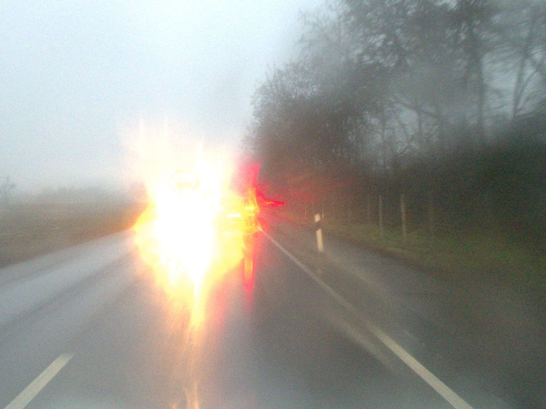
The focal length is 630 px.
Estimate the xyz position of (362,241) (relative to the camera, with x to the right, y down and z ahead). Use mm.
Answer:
(3320, 1305, 23621)

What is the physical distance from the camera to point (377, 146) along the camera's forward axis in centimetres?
3104

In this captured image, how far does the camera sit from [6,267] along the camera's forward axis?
47.5 ft

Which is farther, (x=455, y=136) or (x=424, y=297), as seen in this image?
(x=455, y=136)

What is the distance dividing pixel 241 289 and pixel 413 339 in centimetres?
1595

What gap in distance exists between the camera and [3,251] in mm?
17006

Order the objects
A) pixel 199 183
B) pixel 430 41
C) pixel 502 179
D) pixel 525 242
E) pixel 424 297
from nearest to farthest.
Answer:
pixel 424 297 < pixel 430 41 < pixel 525 242 < pixel 502 179 < pixel 199 183

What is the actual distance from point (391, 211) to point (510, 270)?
13578 millimetres

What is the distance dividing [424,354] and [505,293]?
6.13m

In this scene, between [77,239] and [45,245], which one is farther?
[77,239]

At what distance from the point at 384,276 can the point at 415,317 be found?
5012 millimetres

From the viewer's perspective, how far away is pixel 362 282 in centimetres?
1218

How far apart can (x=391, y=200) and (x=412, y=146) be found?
271cm

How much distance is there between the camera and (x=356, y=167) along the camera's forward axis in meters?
36.2

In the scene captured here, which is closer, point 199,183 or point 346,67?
point 346,67

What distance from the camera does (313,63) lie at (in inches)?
1031

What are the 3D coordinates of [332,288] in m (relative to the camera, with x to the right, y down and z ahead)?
(1.01, 1.37, 10.79)

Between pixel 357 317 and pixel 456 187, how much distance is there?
13338mm

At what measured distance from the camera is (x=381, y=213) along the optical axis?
30634mm

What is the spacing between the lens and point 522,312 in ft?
32.8

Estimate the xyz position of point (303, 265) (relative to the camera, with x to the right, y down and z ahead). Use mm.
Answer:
(690, 1343, 14490)

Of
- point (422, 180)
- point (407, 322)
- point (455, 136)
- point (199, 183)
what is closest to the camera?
point (407, 322)

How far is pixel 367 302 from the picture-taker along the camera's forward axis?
8.82m
